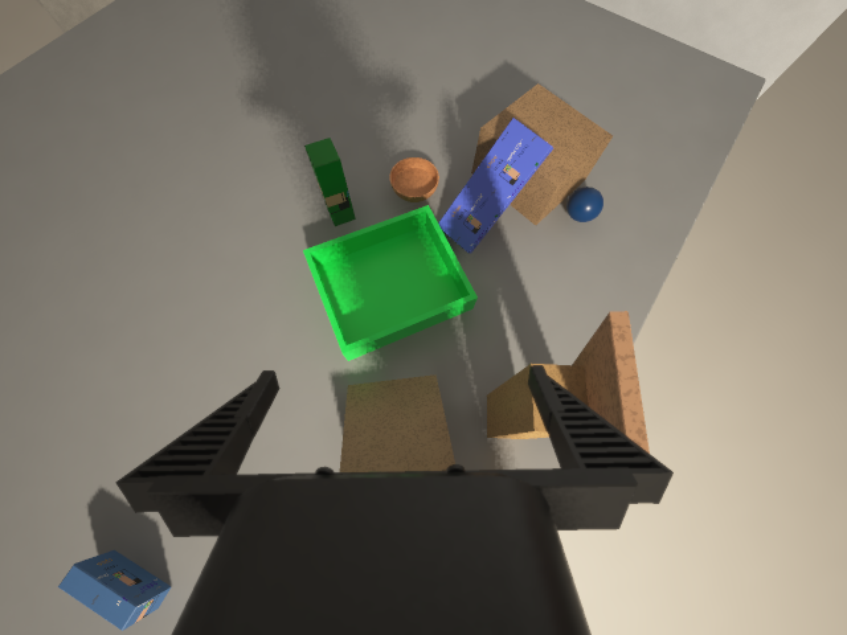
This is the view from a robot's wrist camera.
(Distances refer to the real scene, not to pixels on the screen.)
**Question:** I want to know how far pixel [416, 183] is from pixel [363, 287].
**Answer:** About 153 millimetres

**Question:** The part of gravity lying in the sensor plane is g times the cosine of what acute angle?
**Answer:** About 70 degrees

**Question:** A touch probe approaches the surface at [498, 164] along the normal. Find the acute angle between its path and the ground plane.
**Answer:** About 50 degrees

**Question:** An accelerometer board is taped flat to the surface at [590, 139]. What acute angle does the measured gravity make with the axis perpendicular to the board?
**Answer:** About 0 degrees

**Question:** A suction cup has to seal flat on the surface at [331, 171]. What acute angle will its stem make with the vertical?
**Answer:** About 90 degrees

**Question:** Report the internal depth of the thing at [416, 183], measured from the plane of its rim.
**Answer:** About 13 millimetres

